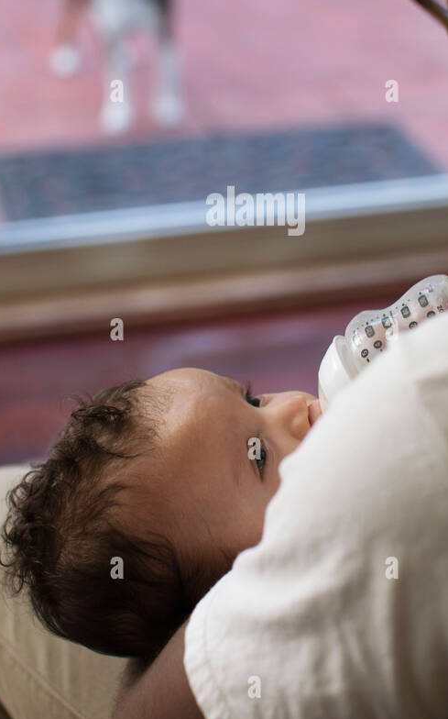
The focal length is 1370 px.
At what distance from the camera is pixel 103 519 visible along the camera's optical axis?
102 centimetres

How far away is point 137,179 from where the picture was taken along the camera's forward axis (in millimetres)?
2588

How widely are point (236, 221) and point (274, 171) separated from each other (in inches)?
5.1

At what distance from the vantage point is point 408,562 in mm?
663

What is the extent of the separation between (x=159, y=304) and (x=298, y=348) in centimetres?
27

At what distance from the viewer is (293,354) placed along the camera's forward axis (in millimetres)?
2461

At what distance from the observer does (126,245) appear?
2.57 meters

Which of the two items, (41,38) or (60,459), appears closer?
(60,459)

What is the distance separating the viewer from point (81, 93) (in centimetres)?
250

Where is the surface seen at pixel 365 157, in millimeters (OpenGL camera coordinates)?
(279, 399, -2688)

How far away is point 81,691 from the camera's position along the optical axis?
1.17 meters

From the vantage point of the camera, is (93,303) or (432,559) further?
(93,303)

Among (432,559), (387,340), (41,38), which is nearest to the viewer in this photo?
(432,559)

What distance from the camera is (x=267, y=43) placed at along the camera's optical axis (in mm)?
2545

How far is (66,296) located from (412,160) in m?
0.74

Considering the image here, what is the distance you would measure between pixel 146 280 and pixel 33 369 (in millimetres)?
306

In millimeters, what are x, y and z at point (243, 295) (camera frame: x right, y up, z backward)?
(36, 120, -2584)

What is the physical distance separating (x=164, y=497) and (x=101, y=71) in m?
1.61

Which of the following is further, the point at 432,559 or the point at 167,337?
the point at 167,337

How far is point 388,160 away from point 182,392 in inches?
66.8

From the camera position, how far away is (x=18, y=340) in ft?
8.18

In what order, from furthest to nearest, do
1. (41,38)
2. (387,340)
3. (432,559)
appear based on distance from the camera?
1. (41,38)
2. (387,340)
3. (432,559)

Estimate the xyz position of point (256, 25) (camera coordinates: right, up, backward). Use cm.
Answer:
(6, 62, -252)
